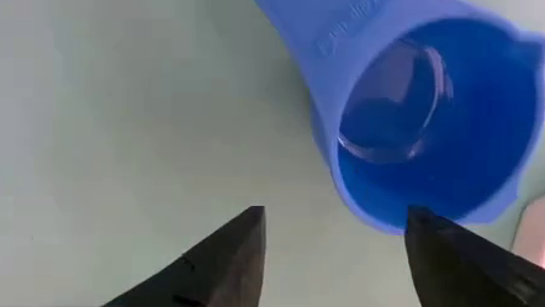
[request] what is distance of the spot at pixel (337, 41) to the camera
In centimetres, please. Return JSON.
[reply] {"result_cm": 11.4}
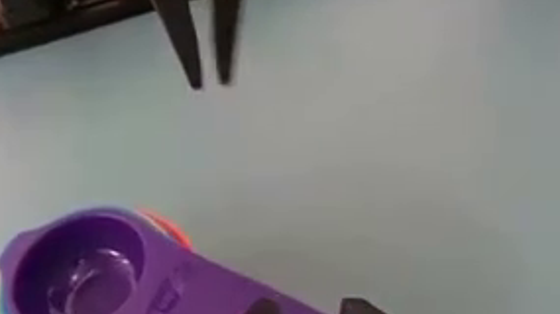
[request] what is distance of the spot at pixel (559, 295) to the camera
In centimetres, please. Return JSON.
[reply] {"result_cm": 25.7}
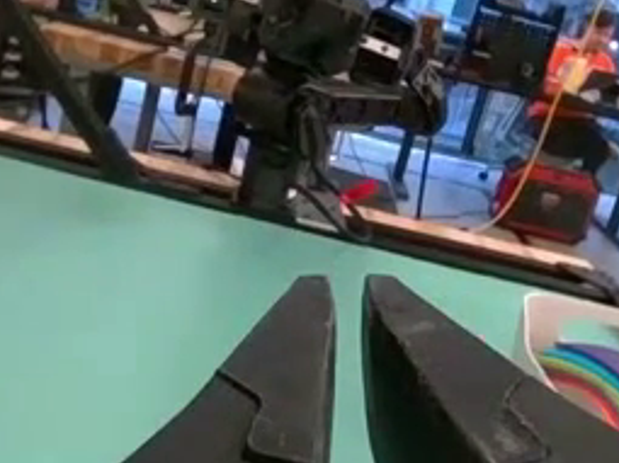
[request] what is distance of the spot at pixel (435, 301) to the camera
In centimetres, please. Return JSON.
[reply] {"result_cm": 69.5}
